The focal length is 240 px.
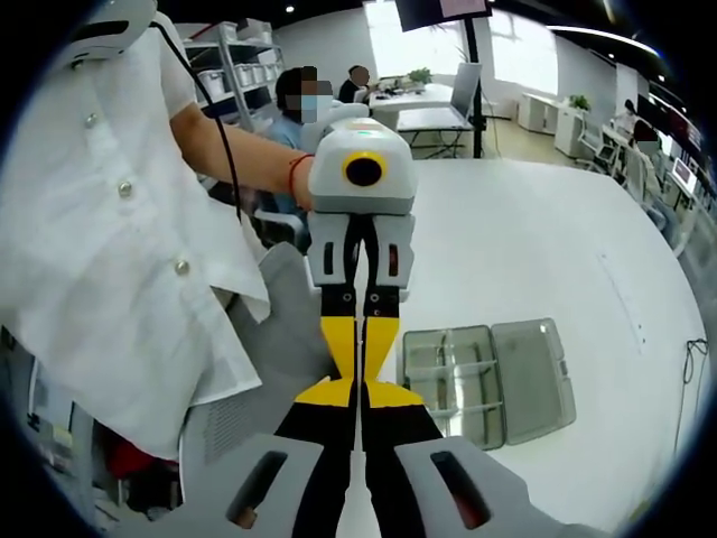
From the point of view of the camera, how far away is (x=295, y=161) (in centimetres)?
23.7

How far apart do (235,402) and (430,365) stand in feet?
0.813

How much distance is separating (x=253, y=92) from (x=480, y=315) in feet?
10.251

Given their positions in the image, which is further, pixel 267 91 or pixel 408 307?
pixel 267 91

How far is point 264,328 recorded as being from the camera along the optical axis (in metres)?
0.265

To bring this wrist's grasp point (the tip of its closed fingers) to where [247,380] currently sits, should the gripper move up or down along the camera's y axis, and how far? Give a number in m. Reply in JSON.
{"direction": "down", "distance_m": 0.044}

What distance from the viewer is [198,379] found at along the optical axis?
0.171 metres

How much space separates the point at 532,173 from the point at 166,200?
3.000ft

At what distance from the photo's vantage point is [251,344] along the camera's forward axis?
243 millimetres

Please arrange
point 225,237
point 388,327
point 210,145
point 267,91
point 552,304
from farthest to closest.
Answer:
point 267,91, point 552,304, point 210,145, point 225,237, point 388,327

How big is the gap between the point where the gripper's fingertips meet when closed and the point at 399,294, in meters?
0.060

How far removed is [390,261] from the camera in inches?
6.39

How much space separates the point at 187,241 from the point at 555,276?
1.808 ft

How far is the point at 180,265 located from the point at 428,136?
3.019 metres

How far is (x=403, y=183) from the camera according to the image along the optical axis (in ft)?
0.484

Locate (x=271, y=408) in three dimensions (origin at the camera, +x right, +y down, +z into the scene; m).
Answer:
(-0.102, 0.157, 0.231)

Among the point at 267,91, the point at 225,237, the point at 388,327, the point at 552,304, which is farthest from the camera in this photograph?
the point at 267,91

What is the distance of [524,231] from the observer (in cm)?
42.7

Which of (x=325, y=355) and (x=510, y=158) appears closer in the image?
(x=325, y=355)

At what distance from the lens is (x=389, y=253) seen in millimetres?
165

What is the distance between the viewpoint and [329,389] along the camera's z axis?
9.4 cm

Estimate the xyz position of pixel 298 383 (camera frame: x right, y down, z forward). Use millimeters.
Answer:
(-80, 144, 281)

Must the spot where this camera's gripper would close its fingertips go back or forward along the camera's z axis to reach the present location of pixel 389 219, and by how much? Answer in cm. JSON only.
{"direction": "forward", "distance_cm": 5.1}

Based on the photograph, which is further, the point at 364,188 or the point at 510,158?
the point at 510,158

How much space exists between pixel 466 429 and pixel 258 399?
254 mm

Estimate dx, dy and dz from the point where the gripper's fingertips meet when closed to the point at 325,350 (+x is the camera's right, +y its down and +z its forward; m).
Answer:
(-0.055, 0.052, 0.214)

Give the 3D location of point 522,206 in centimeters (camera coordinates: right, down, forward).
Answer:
(41.4, -17.1, 48.1)
